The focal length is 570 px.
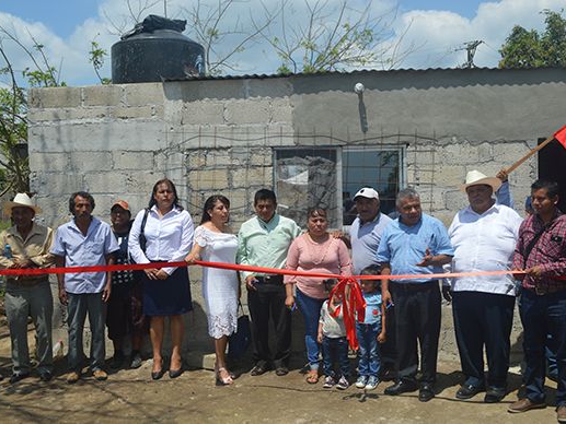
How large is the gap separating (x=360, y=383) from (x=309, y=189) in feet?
6.72

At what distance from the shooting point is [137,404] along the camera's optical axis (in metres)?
4.70

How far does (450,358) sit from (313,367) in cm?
152

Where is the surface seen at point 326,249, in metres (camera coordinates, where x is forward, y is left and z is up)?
(4.96, -0.38, -0.33)

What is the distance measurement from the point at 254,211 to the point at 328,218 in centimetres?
78

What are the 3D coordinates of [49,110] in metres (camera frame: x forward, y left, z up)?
(6.21, 2.52, 1.09)

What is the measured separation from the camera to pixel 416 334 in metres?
4.73

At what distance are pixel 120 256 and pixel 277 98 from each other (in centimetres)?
223

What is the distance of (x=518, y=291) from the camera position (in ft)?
15.6

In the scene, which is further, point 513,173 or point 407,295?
point 513,173

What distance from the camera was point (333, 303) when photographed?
4857 millimetres

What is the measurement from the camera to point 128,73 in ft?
21.9

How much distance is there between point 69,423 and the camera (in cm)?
436

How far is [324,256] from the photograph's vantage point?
494 cm

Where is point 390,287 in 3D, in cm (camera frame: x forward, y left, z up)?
(477, -91, -64)

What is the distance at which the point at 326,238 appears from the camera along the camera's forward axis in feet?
16.6

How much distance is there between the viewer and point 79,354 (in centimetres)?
538

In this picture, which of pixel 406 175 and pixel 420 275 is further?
pixel 406 175

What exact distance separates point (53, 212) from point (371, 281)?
354 centimetres

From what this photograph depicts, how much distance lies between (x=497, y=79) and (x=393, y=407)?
3323mm

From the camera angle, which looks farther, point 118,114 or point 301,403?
point 118,114
